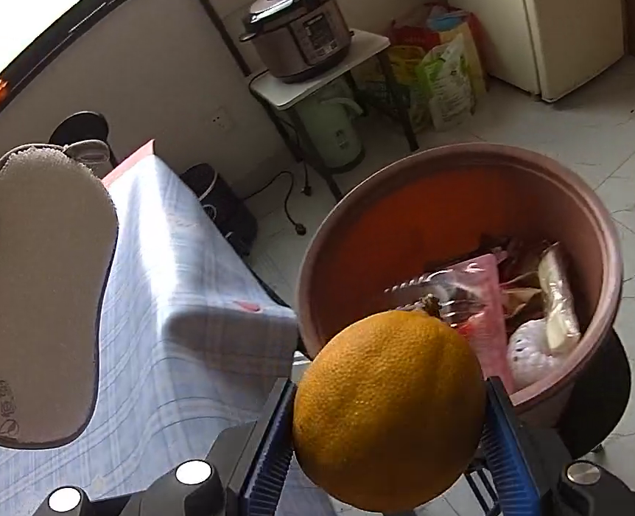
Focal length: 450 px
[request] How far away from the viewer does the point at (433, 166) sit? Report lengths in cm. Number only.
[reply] 41.7
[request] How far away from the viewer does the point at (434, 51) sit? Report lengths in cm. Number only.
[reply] 140.2
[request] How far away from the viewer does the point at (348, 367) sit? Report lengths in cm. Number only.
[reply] 10.1
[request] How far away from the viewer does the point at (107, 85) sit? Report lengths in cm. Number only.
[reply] 132.5
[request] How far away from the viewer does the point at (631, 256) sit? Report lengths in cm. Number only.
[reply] 94.7
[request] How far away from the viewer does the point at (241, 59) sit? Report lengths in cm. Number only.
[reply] 147.9
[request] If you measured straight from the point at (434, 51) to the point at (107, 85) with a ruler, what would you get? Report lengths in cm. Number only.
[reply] 110.7
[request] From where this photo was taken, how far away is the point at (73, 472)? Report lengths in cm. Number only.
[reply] 34.6
